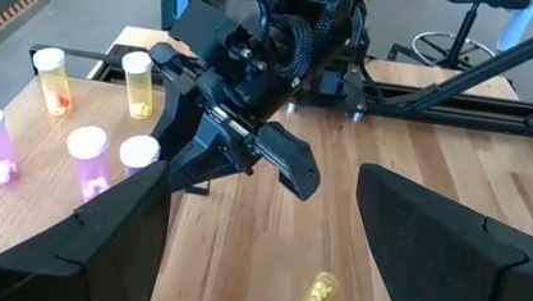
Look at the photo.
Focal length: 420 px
Should someone behind the camera, looking the same way, grab the yellow bottle @ (137, 63) with their right or left hand if they want to reach across their body?
Right
If the screen darkens row by row starting at the top, which of the white cap @ (86, 141) or the yellow bottle @ (137, 63) goes dark first?
The yellow bottle
If objects in the photo were listed from top to bottom, which of the white cap @ (86, 141) or the yellow bottle @ (137, 63) would come earlier?
The yellow bottle
On which side of the white cap @ (86, 141), right or left as the camera sees it, should a brace go so it doesn't tip when the gripper pulls it sideways?
Right
